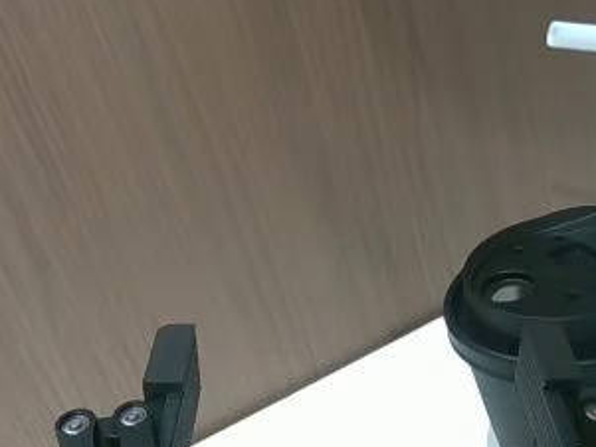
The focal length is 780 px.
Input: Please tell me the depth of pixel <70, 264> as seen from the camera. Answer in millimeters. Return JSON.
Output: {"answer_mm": 362}
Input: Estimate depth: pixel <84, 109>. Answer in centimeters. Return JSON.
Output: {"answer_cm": 34.1}
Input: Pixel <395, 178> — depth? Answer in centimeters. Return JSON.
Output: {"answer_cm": 41.4}
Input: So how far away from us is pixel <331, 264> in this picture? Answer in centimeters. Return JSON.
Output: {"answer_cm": 41.7}
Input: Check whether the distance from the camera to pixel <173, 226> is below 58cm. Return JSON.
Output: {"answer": true}
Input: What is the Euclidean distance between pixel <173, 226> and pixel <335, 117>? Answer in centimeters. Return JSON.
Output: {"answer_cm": 9.6}
